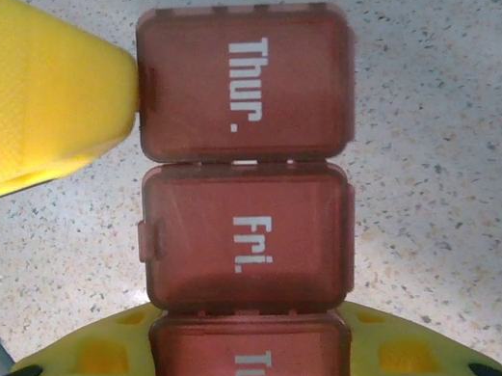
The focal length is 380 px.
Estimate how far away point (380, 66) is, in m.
0.209
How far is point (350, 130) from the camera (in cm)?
6.9
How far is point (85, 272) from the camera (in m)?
0.249
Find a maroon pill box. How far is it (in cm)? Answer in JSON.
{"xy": [243, 362], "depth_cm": 7.1}
